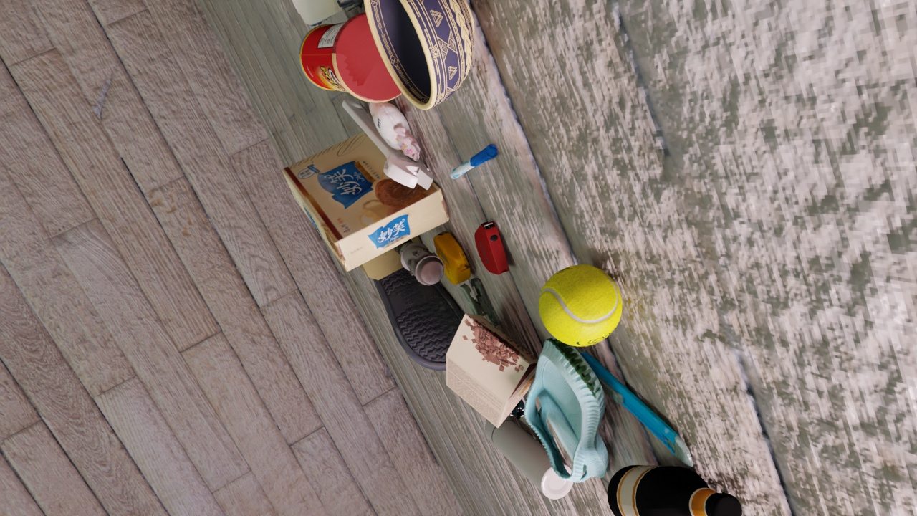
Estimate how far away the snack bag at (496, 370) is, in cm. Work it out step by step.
Edge pixels: (454, 336), (526, 394)
Real size across the view ≈ 11.9 cm
Apparent size = √((526 − 454)² + (394 − 336)²) = 92 px
Focal length ≈ 660 px
Depth = focal length × real size ÷ apparent size = 660 × 11.9 ÷ 92 = 85.4 cm
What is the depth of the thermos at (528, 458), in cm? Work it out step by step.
Edge pixels: (488, 423), (563, 497)
Real size across the view ≈ 16.6 cm
Apparent size = √((563 − 488)² + (497 − 423)²) = 105 px
Depth = focal length × real size ÷ apparent size = 660 × 16.6 ÷ 105 = 104.3 cm
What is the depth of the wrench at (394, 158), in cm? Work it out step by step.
Edge pixels: (342, 102), (430, 187)
Real size across the view ≈ 16.5 cm
Apparent size = √((430 − 342)² + (187 − 102)²) = 122 px
Depth = focal length × real size ÷ apparent size = 660 × 16.5 ÷ 122 = 89.3 cm
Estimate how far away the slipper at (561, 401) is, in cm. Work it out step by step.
Edge pixels: (555, 339), (566, 480)
Real size across the view ≈ 15.4 cm
Apparent size = √((566 − 555)² + (480 − 339)²) = 141 px
Depth = focal length × real size ÷ apparent size = 660 × 15.4 ÷ 141 = 72.1 cm
